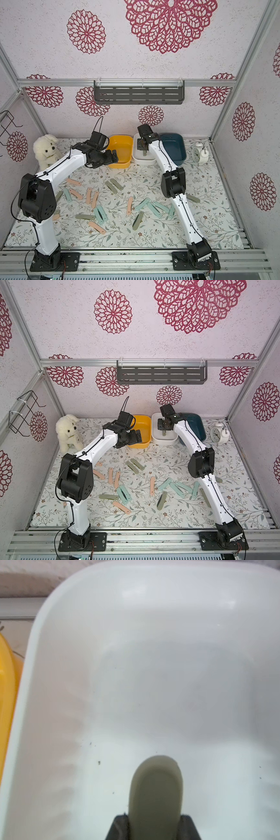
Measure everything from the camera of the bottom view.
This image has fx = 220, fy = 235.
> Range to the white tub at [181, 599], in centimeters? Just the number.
15
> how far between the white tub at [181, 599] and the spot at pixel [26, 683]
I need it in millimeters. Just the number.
109
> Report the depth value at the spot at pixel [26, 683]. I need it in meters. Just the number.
0.12
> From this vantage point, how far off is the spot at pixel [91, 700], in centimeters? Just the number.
18
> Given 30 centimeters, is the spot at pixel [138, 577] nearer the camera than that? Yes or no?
yes
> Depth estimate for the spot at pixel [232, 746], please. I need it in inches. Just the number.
6
